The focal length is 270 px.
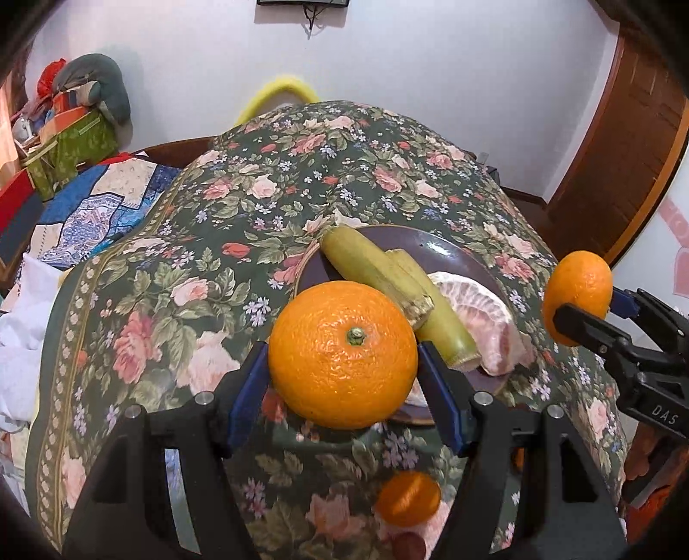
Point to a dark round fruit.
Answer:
[409, 544]

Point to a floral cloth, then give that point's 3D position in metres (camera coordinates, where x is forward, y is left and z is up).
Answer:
[301,181], at (0.341, 0.060, 0.131)

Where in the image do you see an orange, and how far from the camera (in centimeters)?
(343, 355), 9.0 centimeters

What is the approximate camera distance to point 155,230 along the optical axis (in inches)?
11.98

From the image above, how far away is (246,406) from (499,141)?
1.924 metres

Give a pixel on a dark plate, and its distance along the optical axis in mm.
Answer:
(447, 248), 262 mm

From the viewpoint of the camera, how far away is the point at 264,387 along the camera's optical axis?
94mm

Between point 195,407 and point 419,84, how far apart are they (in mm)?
1523

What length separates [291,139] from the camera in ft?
1.375

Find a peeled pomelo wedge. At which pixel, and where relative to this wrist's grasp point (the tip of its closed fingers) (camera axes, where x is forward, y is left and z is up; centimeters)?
[478,309], offset (6.7, -10.9, 0.8)

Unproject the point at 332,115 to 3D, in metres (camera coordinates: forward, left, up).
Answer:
(0.440, 0.025, 0.311)

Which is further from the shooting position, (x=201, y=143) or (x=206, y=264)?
(x=201, y=143)

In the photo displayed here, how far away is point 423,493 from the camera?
0.343ft

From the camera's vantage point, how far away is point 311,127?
0.429m

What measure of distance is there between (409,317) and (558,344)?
21.9 centimetres

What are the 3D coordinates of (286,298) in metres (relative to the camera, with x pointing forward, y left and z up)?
(0.207, 0.047, -0.016)

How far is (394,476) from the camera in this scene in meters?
0.121

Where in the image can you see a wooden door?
(624, 150)

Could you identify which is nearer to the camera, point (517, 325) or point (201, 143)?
point (517, 325)

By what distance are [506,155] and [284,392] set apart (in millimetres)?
2002

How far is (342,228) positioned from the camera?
0.708 ft

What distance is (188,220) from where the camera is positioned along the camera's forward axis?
1.000 feet

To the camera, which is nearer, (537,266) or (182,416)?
(182,416)
